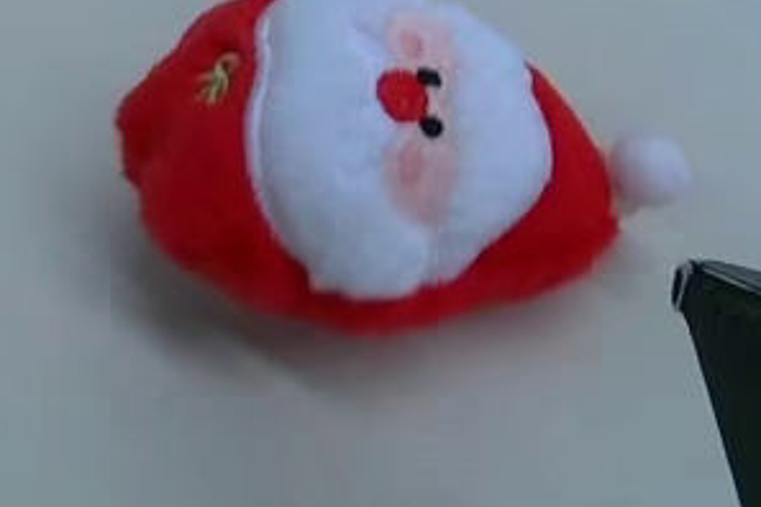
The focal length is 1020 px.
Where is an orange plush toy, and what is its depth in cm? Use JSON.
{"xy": [344, 152], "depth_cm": 14.7}
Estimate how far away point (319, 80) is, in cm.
15.1
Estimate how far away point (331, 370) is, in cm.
17.1
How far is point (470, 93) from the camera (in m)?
0.158
